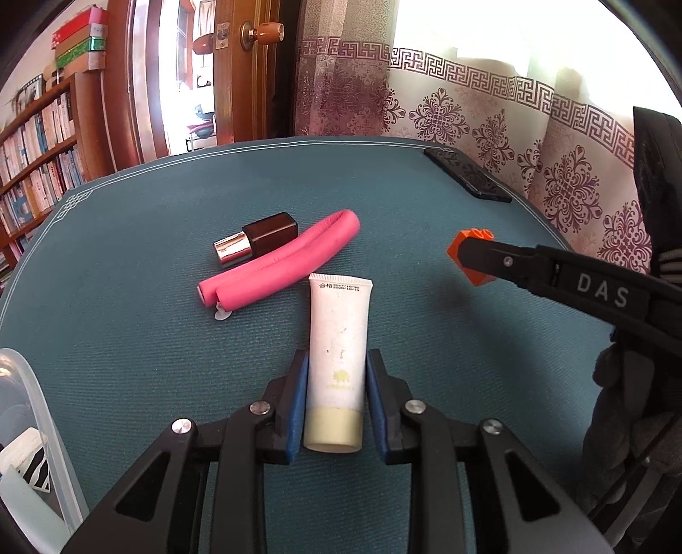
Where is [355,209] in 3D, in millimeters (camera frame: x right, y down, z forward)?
(18, -74, 228)

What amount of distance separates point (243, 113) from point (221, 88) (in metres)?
0.099

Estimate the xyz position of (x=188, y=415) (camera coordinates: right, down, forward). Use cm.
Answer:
(-7.0, 6.0, 10.1)

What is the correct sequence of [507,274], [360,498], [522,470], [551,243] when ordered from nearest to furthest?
[522,470] → [360,498] → [507,274] → [551,243]

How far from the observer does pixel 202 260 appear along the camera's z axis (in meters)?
0.170

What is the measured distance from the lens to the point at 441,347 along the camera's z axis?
140mm

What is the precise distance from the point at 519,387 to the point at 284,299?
155 millimetres

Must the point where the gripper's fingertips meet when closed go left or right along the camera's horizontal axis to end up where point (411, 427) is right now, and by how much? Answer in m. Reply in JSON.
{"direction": "right", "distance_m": 0.024}

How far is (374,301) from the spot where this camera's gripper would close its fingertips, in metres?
0.046

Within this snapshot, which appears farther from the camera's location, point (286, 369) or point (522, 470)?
point (286, 369)

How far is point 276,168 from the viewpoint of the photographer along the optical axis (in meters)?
0.281

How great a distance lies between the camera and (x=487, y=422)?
6.4cm

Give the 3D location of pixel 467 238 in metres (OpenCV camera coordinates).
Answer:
(0.077, -0.031, 0.137)

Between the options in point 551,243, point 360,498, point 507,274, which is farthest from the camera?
point 551,243

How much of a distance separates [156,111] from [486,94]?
192.2cm

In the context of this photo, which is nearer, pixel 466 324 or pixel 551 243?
pixel 466 324

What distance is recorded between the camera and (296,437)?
0.241ft

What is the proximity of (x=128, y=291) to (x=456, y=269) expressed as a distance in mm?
245

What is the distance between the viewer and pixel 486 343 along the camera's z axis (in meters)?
0.142

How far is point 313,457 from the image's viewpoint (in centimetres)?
9.7

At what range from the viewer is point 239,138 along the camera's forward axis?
1.408 feet

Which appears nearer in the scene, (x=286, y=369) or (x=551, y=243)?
(x=286, y=369)

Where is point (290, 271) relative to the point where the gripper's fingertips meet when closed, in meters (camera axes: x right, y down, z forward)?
(-0.025, -0.046, 0.016)

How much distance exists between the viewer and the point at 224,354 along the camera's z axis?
4.94 inches

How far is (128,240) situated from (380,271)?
22.1 cm

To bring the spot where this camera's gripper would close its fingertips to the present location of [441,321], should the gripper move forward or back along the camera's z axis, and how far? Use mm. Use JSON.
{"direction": "forward", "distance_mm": 21}

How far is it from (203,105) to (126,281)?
2684mm
